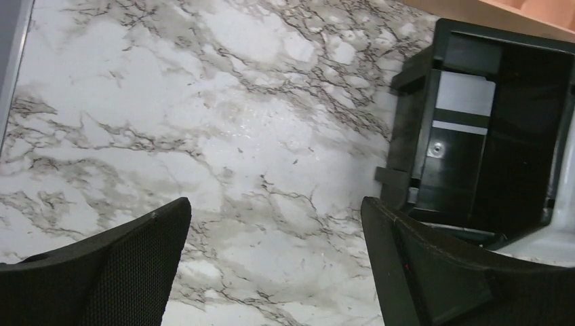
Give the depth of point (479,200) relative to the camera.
294 millimeters

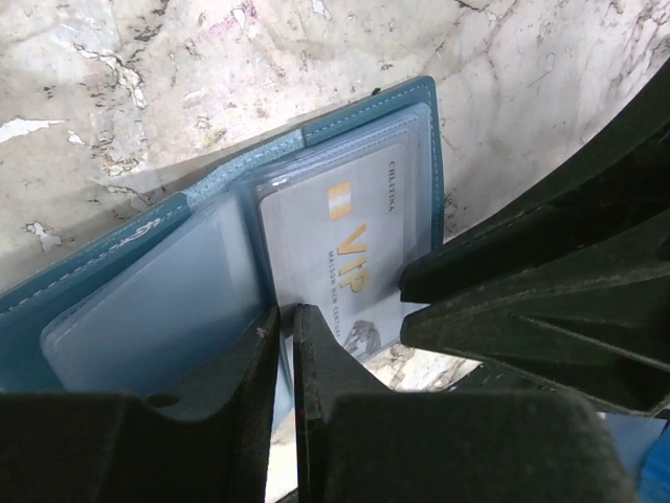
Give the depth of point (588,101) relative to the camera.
237 millimeters

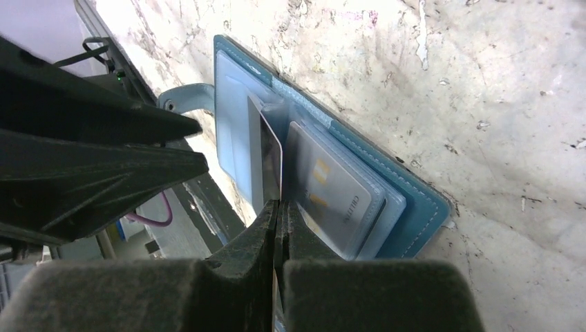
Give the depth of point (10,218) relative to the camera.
122 millimeters

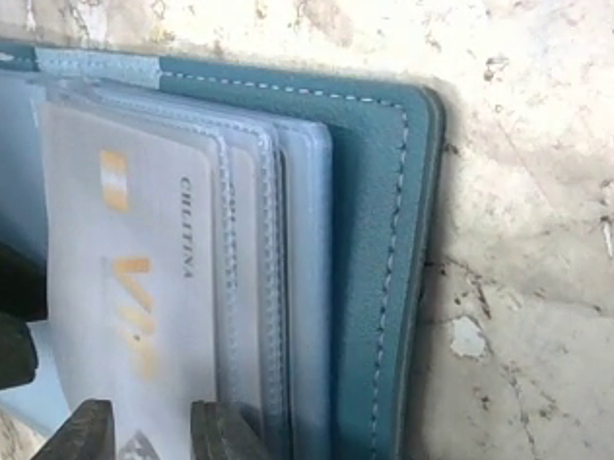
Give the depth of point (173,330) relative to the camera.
150 millimeters

